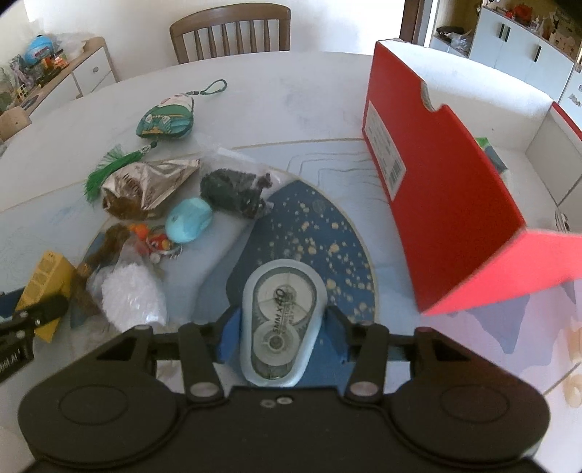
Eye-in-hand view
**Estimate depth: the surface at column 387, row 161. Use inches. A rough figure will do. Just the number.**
8

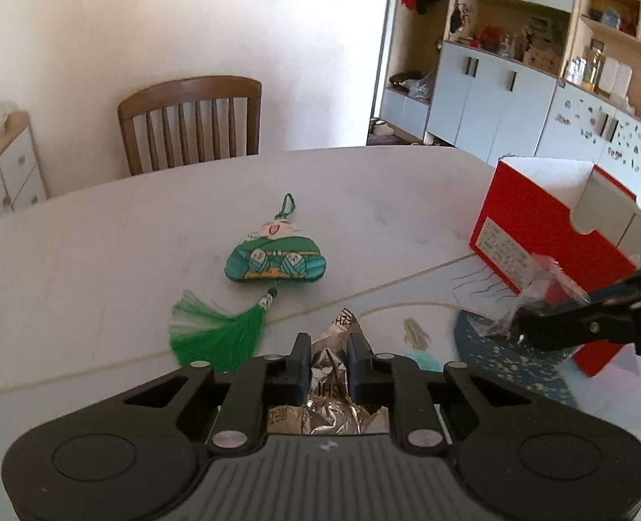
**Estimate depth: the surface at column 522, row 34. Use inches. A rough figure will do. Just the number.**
67

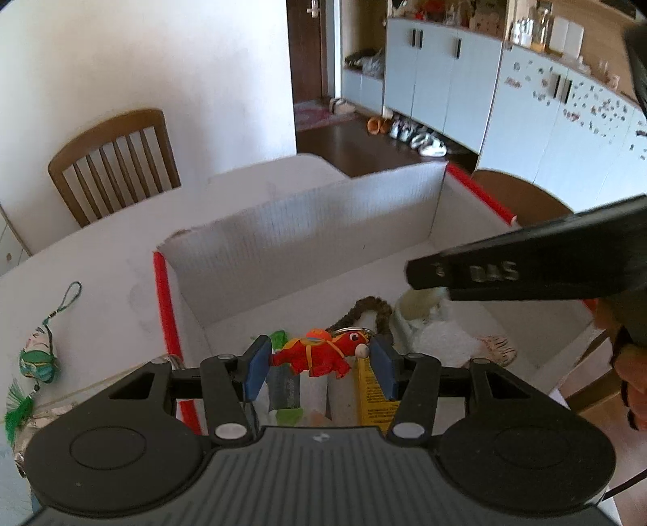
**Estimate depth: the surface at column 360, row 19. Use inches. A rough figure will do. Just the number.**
84

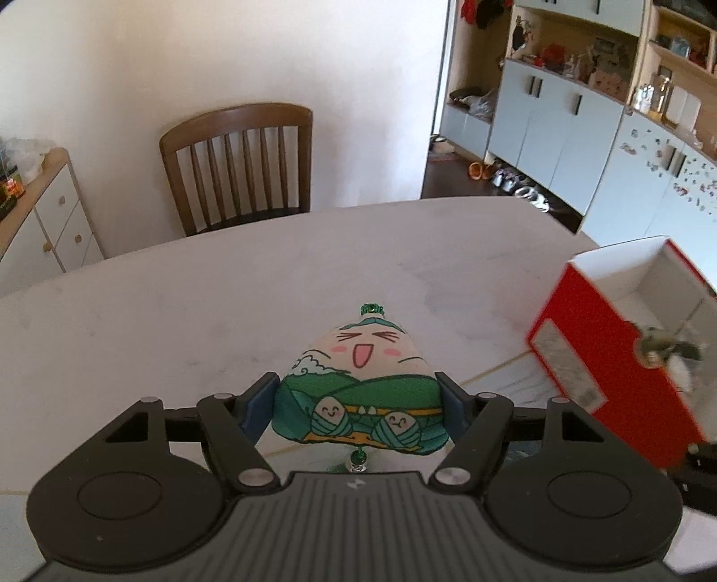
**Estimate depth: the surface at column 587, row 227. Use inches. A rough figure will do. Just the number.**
69

